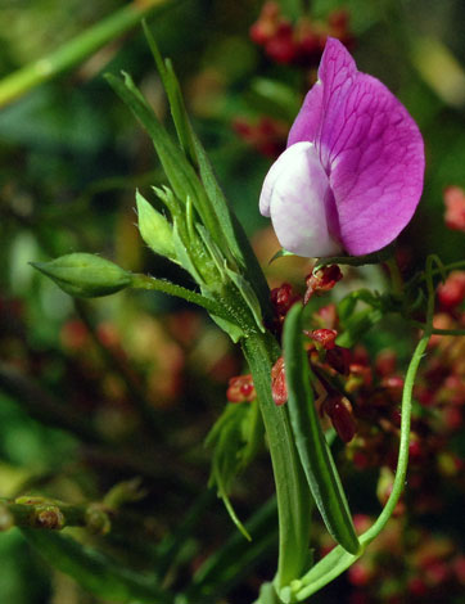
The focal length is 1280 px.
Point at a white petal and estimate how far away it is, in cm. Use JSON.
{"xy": [298, 202], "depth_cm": 13.1}
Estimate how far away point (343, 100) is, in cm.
13.2
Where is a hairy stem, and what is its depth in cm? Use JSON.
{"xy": [281, 465], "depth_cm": 13.6}
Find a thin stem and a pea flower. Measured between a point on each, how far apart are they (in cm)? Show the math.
Thin stem: at (406, 417), depth: about 13.3 cm
Pea flower: at (344, 166), depth: about 13.3 cm
Gap in the image plane: about 2.7 cm
Depth gap = 13.3 - 13.3 = 0.0 cm
Total distance = sqrt(gap in the image plane^2 + depth gap^2) = sqrt(2.7^2 + 0.0^2) = 2.7 cm
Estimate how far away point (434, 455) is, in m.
0.16
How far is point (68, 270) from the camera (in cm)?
13.0
